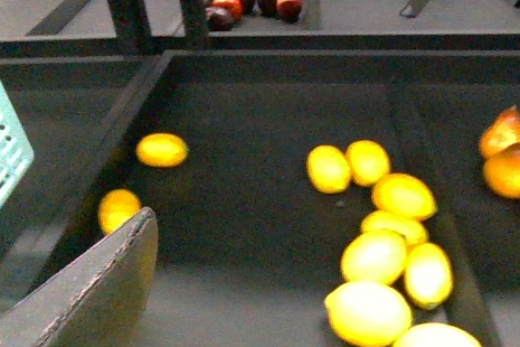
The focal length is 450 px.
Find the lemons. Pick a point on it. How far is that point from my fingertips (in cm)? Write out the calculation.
Where the fingertips would meet: pixel (338, 227), depth: about 10.0 cm
Lemons: pixel (369, 312), depth: about 46.2 cm
Ahead = object depth - fingertip depth = 46.2 - 10.0 = 36.2 cm
Right of the fingertips: about 6.1 cm
Down from the fingertips: about 17.1 cm
Distance = sqrt(ahead^2 + right^2 + down^2) = sqrt(36.2^2 + 6.1^2 + 17.1^2) = 40.5 cm
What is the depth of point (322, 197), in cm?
70.0
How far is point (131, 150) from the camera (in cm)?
74.3
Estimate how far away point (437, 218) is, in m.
0.589
